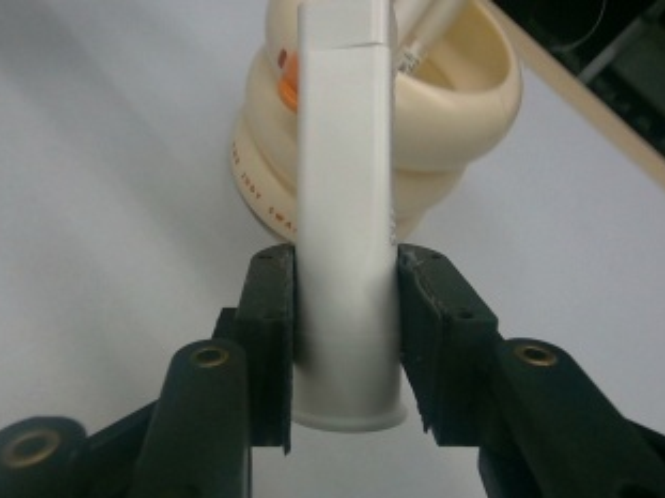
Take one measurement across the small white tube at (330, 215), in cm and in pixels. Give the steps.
True size ≈ 1.7 cm
Endpoints: (298, 215), (390, 215)
Apparent size = 390 − 298 = 92 px
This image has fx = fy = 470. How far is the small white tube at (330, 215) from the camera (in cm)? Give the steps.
Depth = focal length × true size / apparent size = 470 × 1.7 / 92 = 8.7 cm
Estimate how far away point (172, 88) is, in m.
0.24
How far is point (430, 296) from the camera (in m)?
0.07
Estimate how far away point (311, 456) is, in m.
0.18
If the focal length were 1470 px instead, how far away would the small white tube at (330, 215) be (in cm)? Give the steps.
Depth = focal length × true size / apparent size = 1470 × 1.7 / 92 = 27.2 cm
